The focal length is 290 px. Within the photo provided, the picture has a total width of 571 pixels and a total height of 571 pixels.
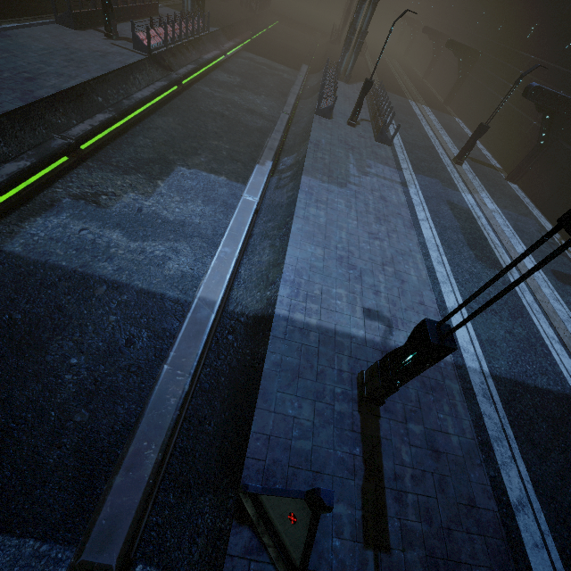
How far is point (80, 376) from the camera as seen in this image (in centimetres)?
602

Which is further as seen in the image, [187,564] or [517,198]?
[517,198]

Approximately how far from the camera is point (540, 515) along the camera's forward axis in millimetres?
5660

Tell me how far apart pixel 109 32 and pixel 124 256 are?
16535 millimetres

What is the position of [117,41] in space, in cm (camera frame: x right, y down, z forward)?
(-971, -1409, 1648)

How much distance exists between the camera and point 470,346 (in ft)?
26.9

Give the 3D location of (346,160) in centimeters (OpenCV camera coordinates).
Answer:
(309, -633, 1442)

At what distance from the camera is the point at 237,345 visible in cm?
712

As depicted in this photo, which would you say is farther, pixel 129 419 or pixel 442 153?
pixel 442 153

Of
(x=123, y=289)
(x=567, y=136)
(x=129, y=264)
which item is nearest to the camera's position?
(x=123, y=289)

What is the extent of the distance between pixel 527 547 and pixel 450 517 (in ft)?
5.07

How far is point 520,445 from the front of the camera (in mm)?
6555

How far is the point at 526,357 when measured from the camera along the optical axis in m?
8.55

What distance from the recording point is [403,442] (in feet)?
19.2

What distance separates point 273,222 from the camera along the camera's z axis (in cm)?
1074

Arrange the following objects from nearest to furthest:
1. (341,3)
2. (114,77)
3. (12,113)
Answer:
1. (12,113)
2. (114,77)
3. (341,3)

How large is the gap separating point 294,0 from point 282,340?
283 ft

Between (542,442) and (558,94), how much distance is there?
19143 mm

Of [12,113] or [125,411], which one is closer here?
[125,411]

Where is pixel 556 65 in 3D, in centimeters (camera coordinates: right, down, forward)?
(1818, -1477, 1917)

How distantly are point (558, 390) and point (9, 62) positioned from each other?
74.1 feet

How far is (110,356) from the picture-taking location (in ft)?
21.1

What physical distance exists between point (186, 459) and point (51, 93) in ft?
45.5
